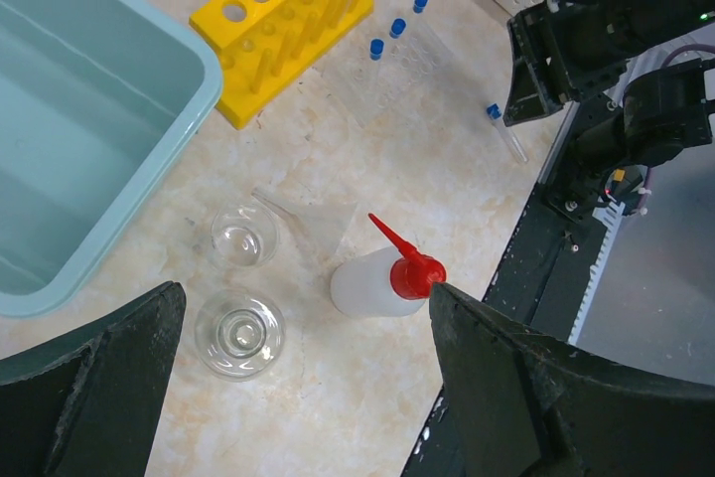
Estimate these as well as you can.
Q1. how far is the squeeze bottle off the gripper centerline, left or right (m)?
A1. 0.060 m to the right, roughly.

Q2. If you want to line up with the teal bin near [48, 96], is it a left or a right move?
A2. The teal bin? left.

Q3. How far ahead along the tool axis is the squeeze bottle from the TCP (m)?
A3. Estimated 0.111 m.

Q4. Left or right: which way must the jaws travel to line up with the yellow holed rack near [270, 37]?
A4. The answer is left.

